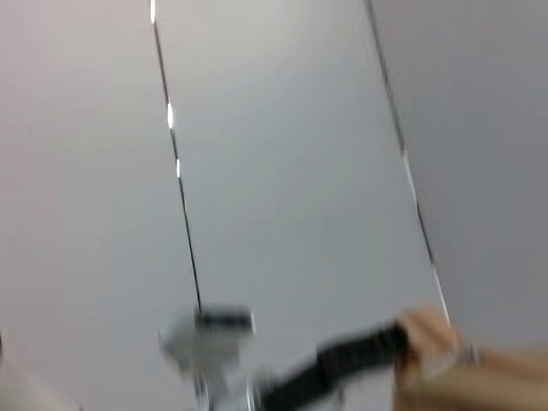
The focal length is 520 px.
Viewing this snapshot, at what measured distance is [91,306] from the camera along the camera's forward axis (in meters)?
0.775

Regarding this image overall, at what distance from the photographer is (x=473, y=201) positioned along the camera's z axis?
80.4 cm

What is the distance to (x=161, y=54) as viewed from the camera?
2.888ft

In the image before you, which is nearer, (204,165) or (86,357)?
(86,357)

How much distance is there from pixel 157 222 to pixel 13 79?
317mm

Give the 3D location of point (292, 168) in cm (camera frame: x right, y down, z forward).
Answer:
(2.2, -6.6, 88.8)

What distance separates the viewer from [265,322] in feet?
2.697

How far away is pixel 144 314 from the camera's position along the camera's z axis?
788mm

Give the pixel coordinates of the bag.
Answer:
(505, 377)

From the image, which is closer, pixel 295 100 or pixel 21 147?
pixel 21 147

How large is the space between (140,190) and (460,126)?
513mm

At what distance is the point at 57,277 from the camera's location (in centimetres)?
77.4

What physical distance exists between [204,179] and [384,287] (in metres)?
0.352

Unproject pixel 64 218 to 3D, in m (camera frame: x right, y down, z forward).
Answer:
(-0.327, 0.018, 0.793)

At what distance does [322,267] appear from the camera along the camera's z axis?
861mm

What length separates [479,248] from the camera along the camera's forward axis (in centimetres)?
80.6

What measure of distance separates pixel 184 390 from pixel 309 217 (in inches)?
13.15

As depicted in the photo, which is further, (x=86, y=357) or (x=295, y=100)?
(x=295, y=100)
